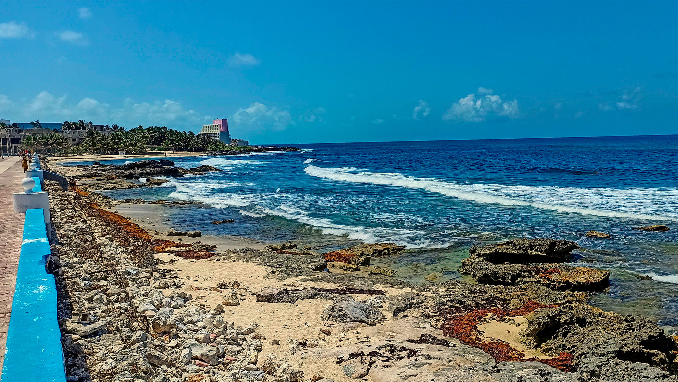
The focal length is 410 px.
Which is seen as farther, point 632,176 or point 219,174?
point 219,174

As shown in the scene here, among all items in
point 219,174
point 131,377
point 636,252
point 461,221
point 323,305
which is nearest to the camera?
point 131,377

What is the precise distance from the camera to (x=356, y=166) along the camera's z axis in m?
60.8

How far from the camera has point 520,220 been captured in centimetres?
1702

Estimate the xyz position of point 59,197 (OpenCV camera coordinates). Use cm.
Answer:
(-1410, 35, 2095)

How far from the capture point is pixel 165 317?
6.63 m

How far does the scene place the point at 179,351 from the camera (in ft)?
18.5

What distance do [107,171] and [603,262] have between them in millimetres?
48764

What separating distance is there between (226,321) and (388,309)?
10.3 feet

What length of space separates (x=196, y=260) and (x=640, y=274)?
1182 centimetres

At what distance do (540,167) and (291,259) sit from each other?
41.9 metres

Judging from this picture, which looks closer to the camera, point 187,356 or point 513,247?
point 187,356

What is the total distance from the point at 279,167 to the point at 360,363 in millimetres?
54901

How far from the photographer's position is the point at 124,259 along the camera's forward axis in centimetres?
1077

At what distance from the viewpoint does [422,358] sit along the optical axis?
604 centimetres

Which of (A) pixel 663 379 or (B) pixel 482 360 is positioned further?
(B) pixel 482 360

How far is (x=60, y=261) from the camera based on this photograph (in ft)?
29.2

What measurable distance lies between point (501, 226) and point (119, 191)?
27484 mm

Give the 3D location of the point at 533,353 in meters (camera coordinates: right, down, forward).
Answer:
(3.07, 2.58, 6.57)

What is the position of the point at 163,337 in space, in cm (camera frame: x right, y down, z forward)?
(-261, 218, 619)

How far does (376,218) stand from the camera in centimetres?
1859

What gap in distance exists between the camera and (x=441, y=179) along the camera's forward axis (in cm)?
3594

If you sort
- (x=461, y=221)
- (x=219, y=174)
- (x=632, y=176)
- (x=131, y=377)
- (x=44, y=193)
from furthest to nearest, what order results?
(x=219, y=174) → (x=632, y=176) → (x=461, y=221) → (x=44, y=193) → (x=131, y=377)
